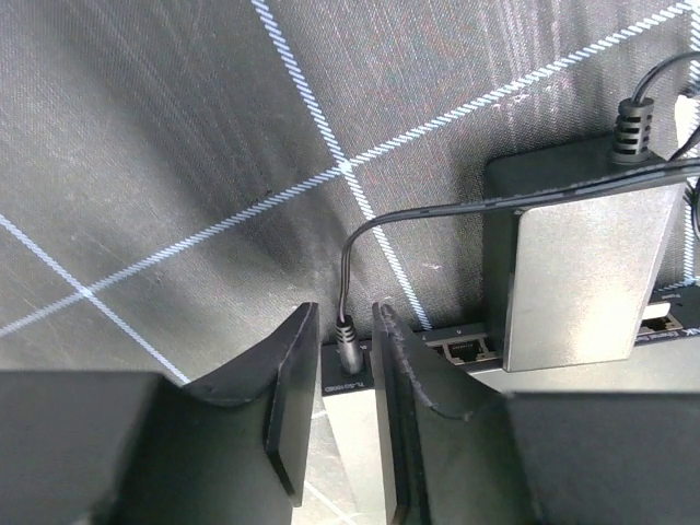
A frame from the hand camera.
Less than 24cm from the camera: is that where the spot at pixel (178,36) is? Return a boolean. true
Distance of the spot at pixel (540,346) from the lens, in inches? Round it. 6in
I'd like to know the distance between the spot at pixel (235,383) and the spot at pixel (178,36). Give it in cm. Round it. 9cm
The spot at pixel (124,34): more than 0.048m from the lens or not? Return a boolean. true
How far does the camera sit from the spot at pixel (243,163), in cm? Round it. 13cm
